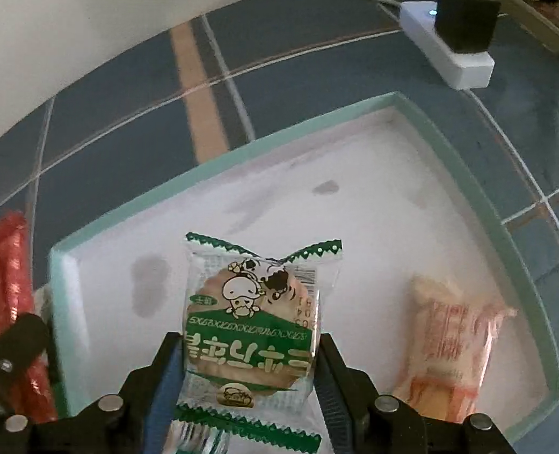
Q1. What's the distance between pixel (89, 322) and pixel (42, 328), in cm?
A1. 11.7

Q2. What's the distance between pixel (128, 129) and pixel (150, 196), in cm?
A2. 11.8

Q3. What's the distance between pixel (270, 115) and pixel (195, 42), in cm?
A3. 16.8

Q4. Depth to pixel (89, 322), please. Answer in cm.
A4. 21.1

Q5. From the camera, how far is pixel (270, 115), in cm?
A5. 26.5

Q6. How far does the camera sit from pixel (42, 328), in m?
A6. 0.107

